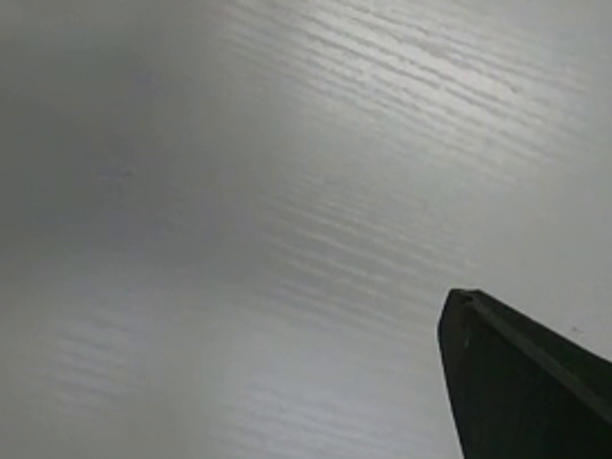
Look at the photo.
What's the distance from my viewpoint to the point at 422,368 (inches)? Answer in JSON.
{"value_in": 11.4}
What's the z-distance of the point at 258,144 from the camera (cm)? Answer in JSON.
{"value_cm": 26.1}
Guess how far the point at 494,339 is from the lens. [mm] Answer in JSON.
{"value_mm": 126}
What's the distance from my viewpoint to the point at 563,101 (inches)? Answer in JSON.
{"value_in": 10.6}
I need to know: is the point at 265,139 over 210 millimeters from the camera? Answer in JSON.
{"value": true}
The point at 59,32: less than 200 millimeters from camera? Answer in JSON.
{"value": false}
